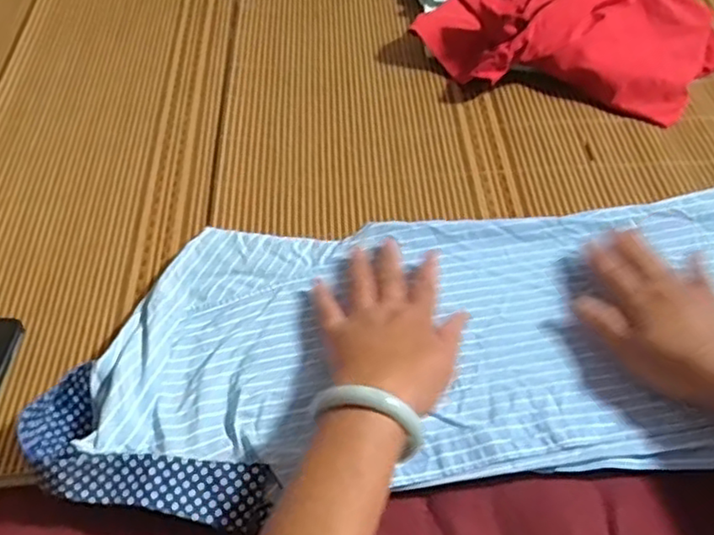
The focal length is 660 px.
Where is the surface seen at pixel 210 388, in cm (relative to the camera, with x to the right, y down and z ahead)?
(-11.3, 9.2, 50.4)

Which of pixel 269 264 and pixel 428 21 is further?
pixel 428 21

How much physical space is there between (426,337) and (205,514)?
197 mm

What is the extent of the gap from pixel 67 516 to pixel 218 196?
31.8cm

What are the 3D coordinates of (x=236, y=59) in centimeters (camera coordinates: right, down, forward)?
(-14.8, -25.3, 79.0)

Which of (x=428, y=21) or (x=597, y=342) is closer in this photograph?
(x=597, y=342)

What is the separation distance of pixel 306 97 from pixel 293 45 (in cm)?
10.7

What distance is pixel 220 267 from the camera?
0.58m

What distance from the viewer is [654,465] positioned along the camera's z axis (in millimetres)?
473

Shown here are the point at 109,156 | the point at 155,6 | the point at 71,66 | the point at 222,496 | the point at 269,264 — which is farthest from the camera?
the point at 155,6

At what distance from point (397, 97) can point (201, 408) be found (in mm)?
427

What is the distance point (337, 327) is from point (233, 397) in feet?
0.31

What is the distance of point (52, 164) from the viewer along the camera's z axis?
0.67 m

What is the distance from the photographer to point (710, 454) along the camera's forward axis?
475 mm

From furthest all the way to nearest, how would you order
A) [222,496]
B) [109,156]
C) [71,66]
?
[71,66], [109,156], [222,496]

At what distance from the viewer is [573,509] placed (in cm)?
46.2

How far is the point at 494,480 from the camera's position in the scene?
0.47 meters

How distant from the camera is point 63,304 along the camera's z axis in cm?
56.6

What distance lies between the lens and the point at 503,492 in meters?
0.47

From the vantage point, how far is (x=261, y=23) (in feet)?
2.76

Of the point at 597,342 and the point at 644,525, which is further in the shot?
the point at 597,342

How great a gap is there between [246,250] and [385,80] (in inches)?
11.98

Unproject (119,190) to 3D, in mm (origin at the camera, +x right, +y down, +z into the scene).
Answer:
(-240, -78, 651)
